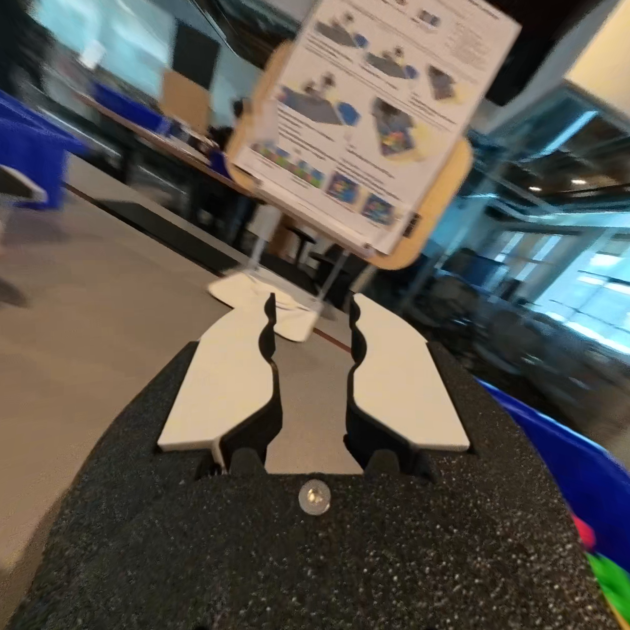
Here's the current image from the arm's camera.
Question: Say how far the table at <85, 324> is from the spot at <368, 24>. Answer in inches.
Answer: Around 21.9 in, point to point.

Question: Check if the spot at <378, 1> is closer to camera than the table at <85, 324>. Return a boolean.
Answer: false

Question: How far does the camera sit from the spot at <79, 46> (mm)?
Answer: The camera is 3540 mm from the spot at <79, 46>.

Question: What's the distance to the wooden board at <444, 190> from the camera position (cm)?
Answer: The camera is 40.8 cm from the wooden board at <444, 190>.

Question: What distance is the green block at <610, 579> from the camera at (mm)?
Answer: Around 247 mm.

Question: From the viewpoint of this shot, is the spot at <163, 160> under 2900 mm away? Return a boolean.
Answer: true

